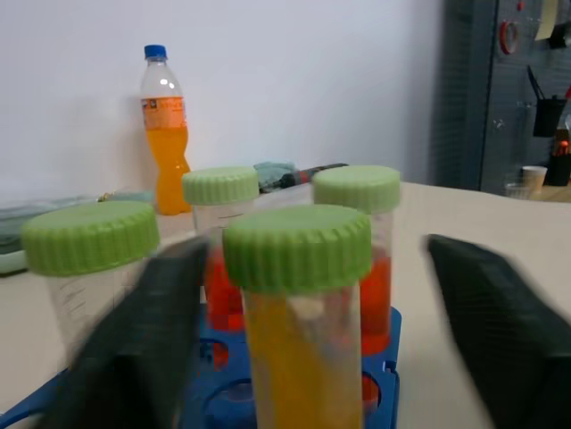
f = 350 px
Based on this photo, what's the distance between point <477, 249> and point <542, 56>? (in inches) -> 54
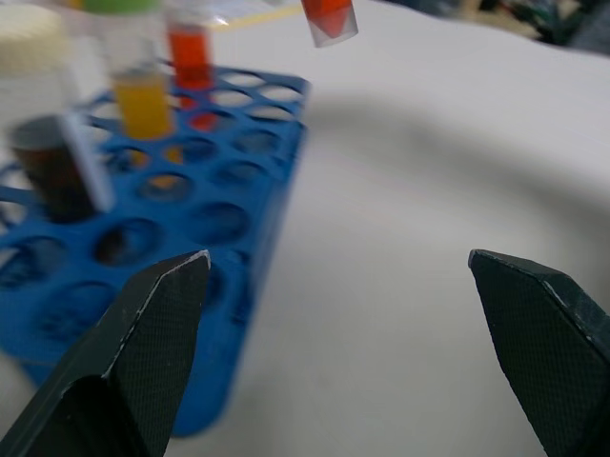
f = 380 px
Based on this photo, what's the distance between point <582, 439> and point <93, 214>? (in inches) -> 7
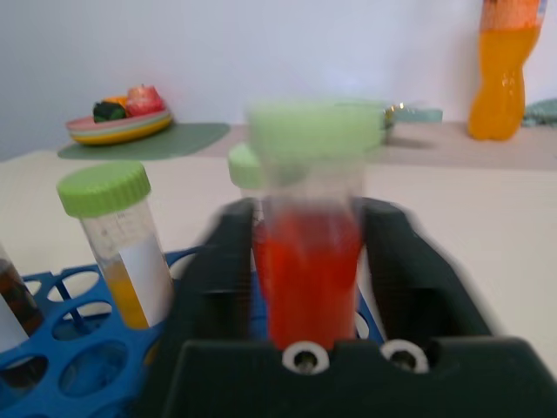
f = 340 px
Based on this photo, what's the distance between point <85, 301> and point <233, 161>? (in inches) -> 4
